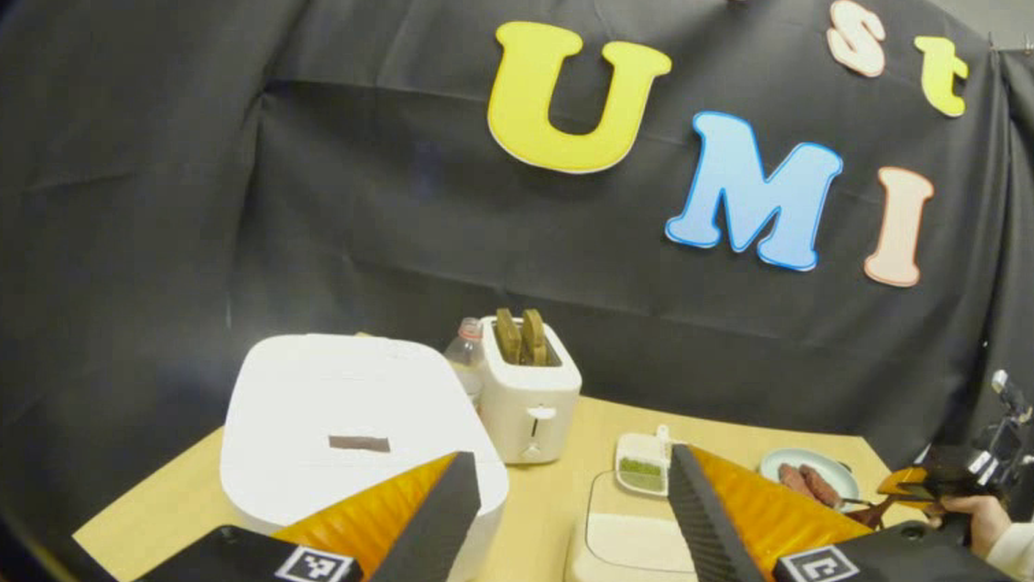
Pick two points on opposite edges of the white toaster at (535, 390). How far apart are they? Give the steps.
Physical size ≈ 13.3 cm
Endpoints: (482, 389), (578, 391)
Size in the image = √((578 − 482)² + (391 − 389)²) = 96 px
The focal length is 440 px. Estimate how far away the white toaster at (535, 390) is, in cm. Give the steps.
Depth = focal length × physical size ÷ size in the image = 440 × 13.3 ÷ 96 = 61.0 cm
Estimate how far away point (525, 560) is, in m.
0.445
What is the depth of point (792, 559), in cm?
6.4
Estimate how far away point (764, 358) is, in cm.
80.9
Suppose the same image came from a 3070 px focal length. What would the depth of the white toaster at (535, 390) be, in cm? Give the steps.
Depth = focal length × physical size ÷ size in the image = 3070 × 13.3 ÷ 96 = 425.3 cm
